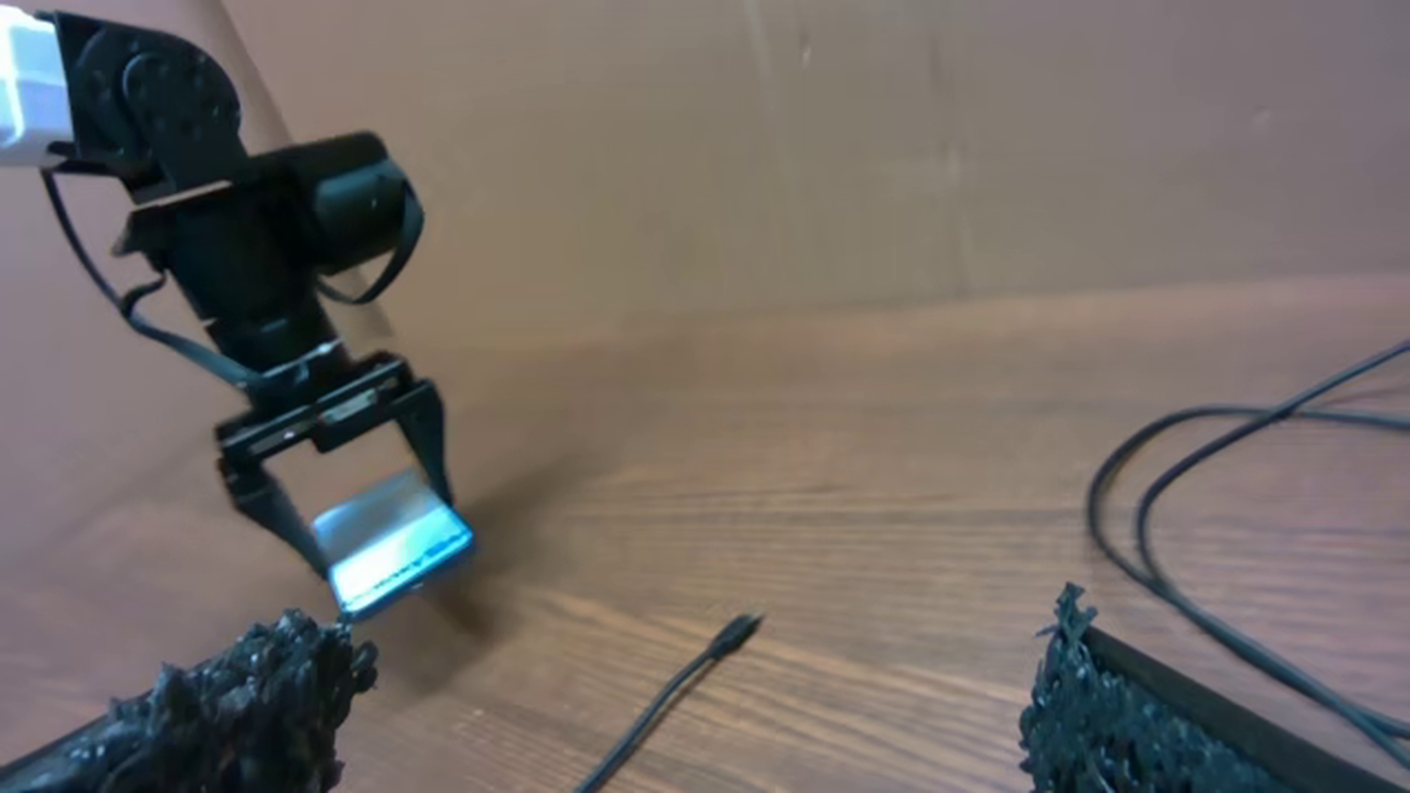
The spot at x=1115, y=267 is 1.6 centimetres above the work surface.
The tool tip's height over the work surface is 20.8 centimetres.
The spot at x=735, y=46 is 24.0 centimetres above the work surface.
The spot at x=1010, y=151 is 11.6 centimetres above the work surface.
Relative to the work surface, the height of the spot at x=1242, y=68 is 14.3 centimetres.
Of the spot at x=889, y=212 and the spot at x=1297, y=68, the spot at x=889, y=212 is lower.
